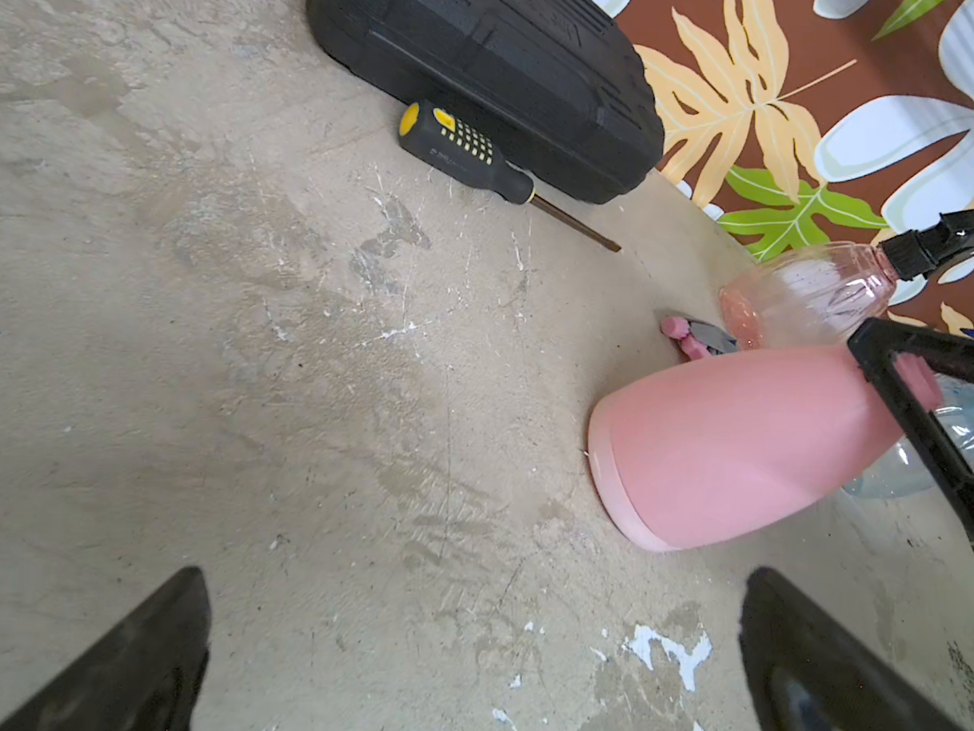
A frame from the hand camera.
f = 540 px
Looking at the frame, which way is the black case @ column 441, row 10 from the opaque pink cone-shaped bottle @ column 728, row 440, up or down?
Up.
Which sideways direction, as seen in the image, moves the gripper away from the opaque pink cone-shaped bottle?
Left.
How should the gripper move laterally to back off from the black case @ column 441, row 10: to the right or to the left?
Right.
